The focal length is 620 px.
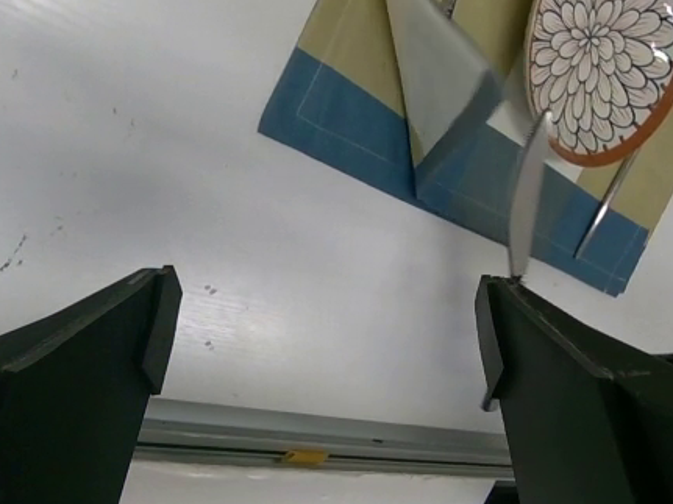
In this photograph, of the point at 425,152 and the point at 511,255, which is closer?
the point at 425,152

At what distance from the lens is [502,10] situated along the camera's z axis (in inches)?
17.34

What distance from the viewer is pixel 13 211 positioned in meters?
0.33

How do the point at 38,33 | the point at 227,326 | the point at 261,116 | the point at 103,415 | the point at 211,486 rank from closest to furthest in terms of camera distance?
the point at 103,415 < the point at 38,33 < the point at 261,116 < the point at 227,326 < the point at 211,486

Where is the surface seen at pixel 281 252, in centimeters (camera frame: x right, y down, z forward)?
(-3.8, 0.0, 42.6)

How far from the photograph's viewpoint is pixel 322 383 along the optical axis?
1.609 feet

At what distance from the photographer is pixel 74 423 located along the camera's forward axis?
0.10m

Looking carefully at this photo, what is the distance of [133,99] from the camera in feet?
1.11

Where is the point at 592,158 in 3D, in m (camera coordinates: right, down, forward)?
(0.216, -0.079, 0.508)

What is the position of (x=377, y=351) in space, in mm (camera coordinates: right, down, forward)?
(33, 81, 508)

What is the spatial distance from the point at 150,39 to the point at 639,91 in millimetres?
418

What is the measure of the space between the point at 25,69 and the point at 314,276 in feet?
0.75

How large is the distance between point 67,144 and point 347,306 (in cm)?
23.3

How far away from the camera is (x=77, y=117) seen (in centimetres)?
32.9

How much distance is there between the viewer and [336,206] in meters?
0.43

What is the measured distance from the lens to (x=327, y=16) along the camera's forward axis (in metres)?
0.38

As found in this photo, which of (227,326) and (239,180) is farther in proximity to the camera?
(227,326)

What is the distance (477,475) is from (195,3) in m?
0.52

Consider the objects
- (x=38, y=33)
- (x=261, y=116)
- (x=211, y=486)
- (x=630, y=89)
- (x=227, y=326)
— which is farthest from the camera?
(x=630, y=89)

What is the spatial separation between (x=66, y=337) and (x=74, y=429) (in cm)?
1.6

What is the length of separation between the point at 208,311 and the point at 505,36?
0.970ft

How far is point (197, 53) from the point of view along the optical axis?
0.35 m

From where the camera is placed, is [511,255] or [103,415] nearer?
[103,415]
